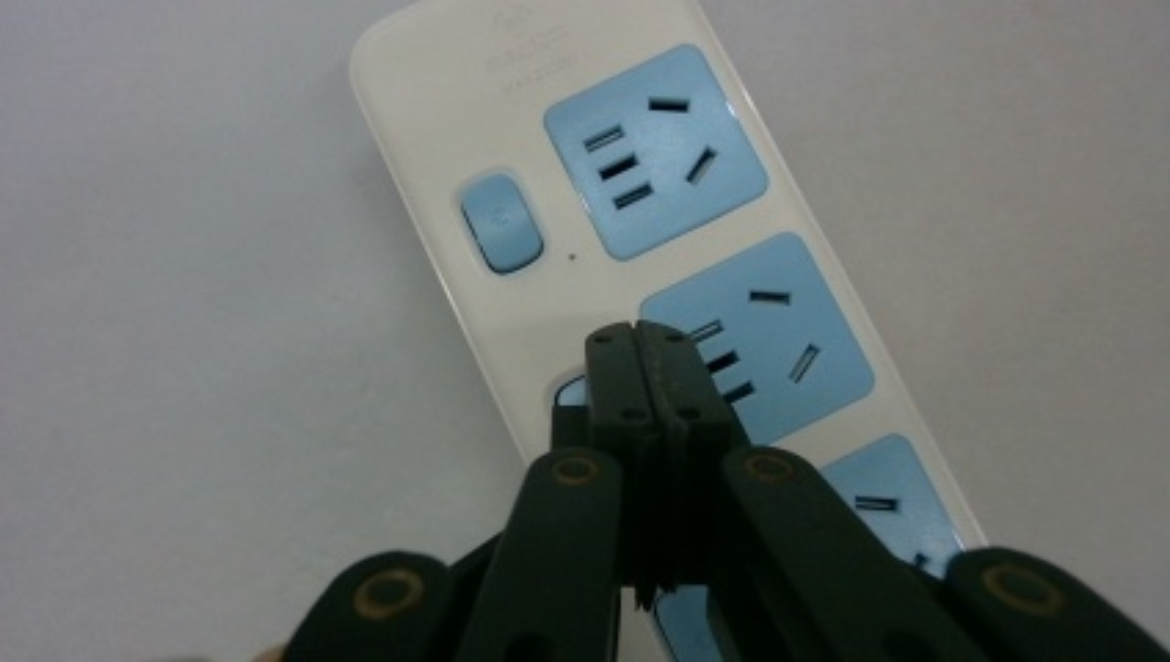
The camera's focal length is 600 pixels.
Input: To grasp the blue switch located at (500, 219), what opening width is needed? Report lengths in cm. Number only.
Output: 1.2
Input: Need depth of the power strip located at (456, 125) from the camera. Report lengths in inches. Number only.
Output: 4.6
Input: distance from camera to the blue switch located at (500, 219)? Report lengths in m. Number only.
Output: 0.114
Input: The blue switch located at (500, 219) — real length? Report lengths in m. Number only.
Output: 0.018
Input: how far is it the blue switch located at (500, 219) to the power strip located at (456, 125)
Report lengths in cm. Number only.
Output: 2.2
